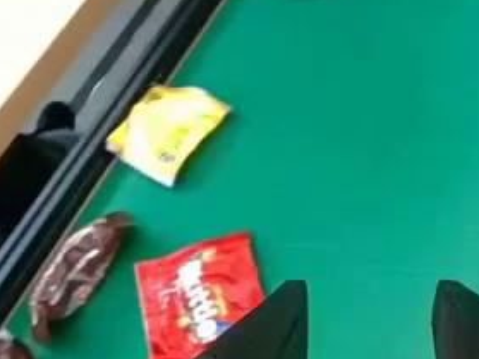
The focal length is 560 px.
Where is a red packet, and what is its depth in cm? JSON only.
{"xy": [200, 294], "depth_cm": 31.4}
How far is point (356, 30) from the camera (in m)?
0.401
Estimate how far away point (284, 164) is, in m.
0.355
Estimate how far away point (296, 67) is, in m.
0.399
